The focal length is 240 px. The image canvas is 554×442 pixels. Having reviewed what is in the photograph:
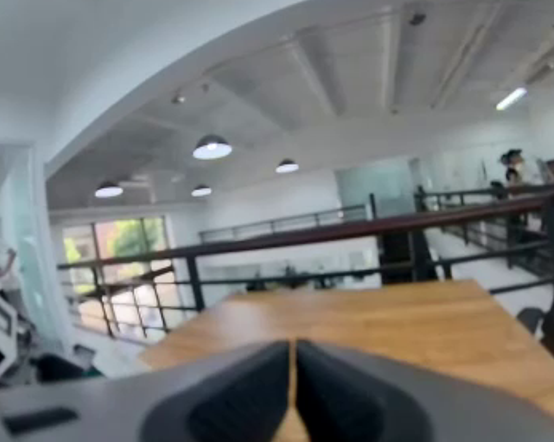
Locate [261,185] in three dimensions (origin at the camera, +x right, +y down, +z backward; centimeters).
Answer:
(-48.1, -105.7, -715.8)

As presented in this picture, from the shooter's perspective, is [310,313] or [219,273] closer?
[310,313]

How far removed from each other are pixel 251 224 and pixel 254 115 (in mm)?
3182

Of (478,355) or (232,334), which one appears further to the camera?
(232,334)

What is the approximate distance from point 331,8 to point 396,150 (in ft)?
18.891

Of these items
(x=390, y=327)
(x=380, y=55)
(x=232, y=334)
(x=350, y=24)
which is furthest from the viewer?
(x=380, y=55)

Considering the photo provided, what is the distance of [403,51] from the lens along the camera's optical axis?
3.503m

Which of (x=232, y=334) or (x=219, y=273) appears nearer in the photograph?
(x=232, y=334)

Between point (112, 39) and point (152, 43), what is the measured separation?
755 millimetres

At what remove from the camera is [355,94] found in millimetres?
5229

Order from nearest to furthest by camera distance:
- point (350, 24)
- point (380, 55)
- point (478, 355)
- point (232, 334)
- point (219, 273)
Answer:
point (478, 355) < point (232, 334) < point (350, 24) < point (380, 55) < point (219, 273)

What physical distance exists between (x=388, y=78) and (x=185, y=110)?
14.028 feet

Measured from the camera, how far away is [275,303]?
2.880ft

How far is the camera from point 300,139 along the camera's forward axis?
6765 millimetres

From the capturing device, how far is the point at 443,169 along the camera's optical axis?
548.1 cm

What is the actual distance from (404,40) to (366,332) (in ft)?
15.375

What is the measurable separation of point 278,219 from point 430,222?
6091 millimetres

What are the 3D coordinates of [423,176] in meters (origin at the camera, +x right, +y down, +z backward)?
(3.939, -1.223, -5.757)

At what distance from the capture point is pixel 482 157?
498.9 centimetres

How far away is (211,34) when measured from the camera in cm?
118.6

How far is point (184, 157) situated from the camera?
22.310 feet

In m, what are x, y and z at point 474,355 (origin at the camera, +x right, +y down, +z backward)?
(0.386, 0.265, -0.347)

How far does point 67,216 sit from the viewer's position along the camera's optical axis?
14.415ft
